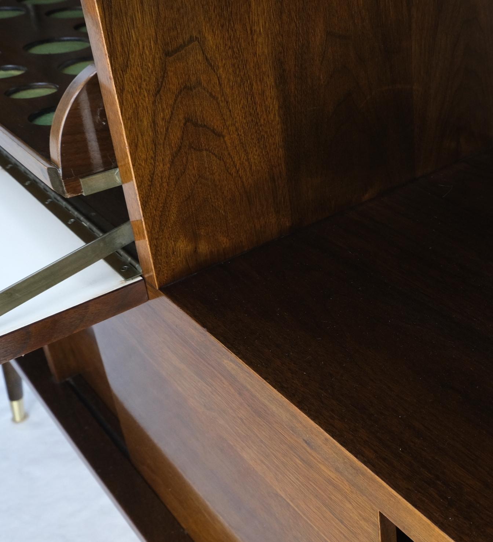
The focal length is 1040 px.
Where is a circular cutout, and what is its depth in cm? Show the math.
Location: (57, 45)
Edges: (25, 49), (88, 43)
Size in pixels = √((88 − 25)² + (49 − 43)²) = 63 px
Real size ≈ 7.3 cm
Depth = focal length × real size / size in pixels = 1040 × 7.3 / 63 = 120.5 cm
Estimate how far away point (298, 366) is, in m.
0.837
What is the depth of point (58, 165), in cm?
89.5
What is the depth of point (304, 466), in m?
0.853
